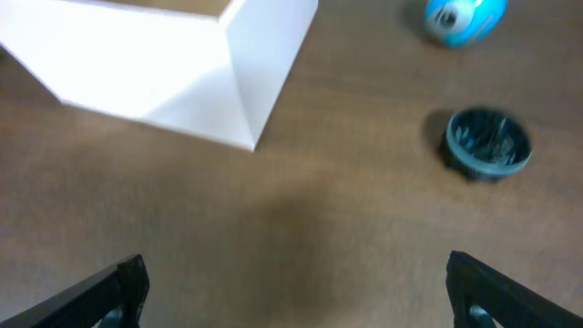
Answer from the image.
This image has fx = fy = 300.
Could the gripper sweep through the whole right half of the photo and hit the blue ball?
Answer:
Yes.
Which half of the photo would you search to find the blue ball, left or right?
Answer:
Right.
